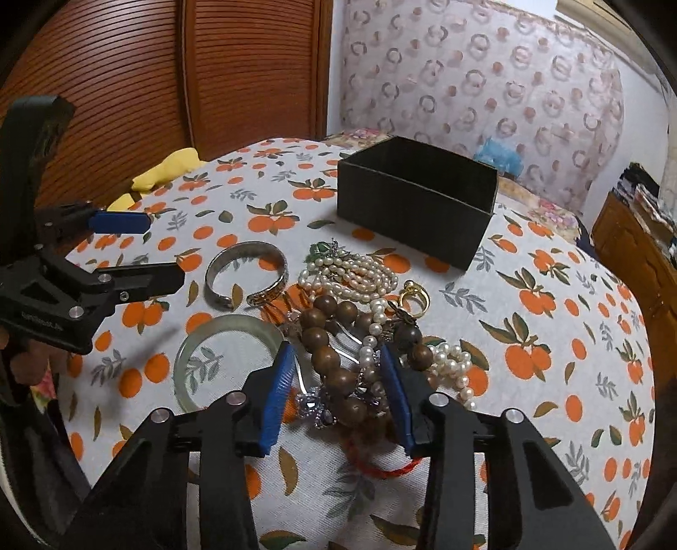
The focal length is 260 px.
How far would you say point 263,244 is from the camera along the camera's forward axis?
199 mm

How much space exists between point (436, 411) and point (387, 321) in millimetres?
78

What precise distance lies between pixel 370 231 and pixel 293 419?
6.53 inches

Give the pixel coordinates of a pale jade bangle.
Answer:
[224, 359]

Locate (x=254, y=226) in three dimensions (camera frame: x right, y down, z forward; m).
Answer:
(-0.077, -0.055, 0.229)

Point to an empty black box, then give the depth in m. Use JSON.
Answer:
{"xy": [417, 203], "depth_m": 0.181}

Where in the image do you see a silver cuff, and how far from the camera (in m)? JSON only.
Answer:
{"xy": [248, 277], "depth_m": 0.185}

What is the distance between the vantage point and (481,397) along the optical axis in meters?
0.126

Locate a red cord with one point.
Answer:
(381, 466)

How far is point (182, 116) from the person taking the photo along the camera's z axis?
64.1cm

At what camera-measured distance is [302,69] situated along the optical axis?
0.925 metres

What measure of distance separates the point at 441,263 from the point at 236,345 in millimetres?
165

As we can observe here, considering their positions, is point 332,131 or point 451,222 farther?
point 332,131

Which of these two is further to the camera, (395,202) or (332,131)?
(332,131)

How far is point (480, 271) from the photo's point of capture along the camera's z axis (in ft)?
0.646

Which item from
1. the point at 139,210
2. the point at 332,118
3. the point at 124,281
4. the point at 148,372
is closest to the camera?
the point at 124,281

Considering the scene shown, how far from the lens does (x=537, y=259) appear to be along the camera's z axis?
21.4cm

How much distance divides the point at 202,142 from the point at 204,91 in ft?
0.645

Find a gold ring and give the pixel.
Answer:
[413, 290]

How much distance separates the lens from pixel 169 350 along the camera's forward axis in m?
0.140

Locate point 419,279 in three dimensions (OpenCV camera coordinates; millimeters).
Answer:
(62, -4, 189)

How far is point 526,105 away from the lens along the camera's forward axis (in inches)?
45.18
